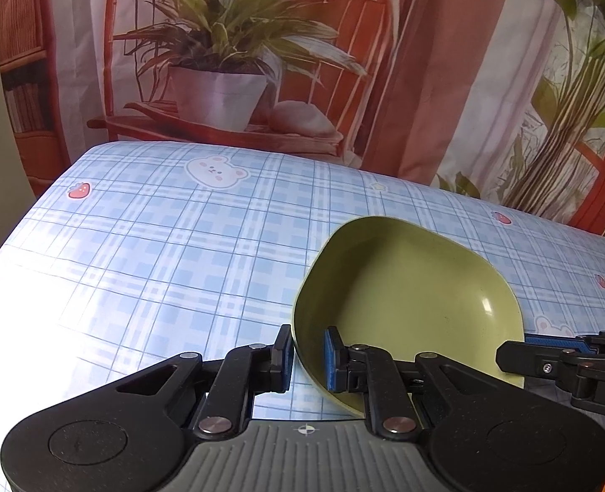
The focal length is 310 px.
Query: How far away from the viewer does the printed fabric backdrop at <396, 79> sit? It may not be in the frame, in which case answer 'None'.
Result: 13.5 inches
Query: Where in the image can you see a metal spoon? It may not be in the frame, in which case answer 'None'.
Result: None
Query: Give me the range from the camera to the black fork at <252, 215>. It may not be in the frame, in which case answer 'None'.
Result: None
